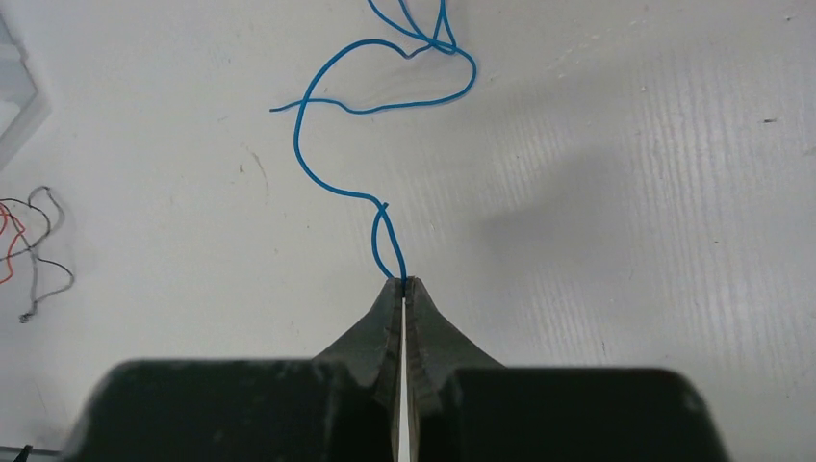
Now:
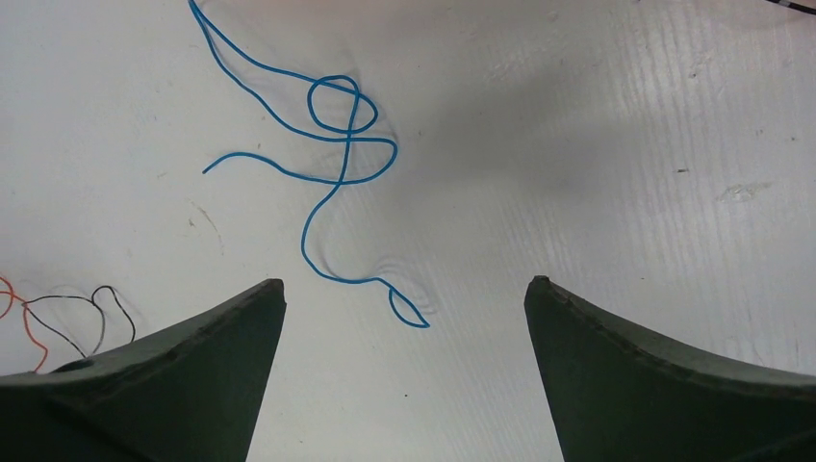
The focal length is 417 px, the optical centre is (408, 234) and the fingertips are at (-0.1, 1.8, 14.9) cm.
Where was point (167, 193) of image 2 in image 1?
[224, 139]
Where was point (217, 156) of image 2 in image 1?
[283, 100]
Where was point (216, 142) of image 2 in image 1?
[284, 86]
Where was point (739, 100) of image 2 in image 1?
out of view
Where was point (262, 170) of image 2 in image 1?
[325, 114]
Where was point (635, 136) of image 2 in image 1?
[719, 82]
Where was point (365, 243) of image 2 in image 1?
[410, 183]
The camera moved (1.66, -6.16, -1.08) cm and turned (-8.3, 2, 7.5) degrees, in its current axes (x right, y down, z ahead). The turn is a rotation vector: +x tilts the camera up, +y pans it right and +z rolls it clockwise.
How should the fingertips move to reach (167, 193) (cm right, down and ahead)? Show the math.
Match in image 1: (224, 139)
Lens distortion: small
Without the rotation = (224, 139) rotated by (8.3, -2, -7.5) degrees = (183, 99)
Disparity in y = 99 - 193 = -94 px
Pixels from centre = 99 - 234 = -135 px
Depth = (focal length * move down - pixels from centre * move ahead) / disparity = (417 * (-6.16) - (-135) * (-1.08)) / (-94) = (-2568.72 - 145.8) / (-94) = -2714.52 / (-94) = 28.9 cm
Right of the camera: about -16.9 cm
Down from the camera: about -2.9 cm
From the fingertips = (right, down, depth) - fingertips = (-16.9, -2.9, 28.9) - (-0.1, 1.8, 14.9) = (-16.8, -4.7, 14.0) cm
Is that point where the fingertips would close? no
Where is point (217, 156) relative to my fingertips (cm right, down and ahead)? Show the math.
Match in image 1: (283, 100)
Lens distortion: small
Without the rotation = (283, 100) rotated by (8.3, -2, -7.5) degrees = (237, 48)
Disparity in y = 48 - 156 = -108 px
Pixels from centre = 48 - 234 = -186 px
Depth = (focal length * move down - pixels from centre * move ahead) / disparity = (417 * (-6.16) - (-186) * (-1.08)) / (-108) = (-2568.72 - 200.88) / (-108) = -2769.6 / (-108) = 25.6 cm
Right of the camera = (x - centre x) * depth / focal length = (217 - 408) * 25.6 / 417 = -11.7 cm
Down from the camera = (y - centre y) * depth / focal length = (156 - 234) * 25.6 / 417 = -4.8 cm
From the fingertips = (right, down, depth) - fingertips = (-11.7, -4.8, 25.6) - (-0.1, 1.8, 14.9) = (-11.6, -6.6, 10.7) cm
Is that point where the fingertips would close? no
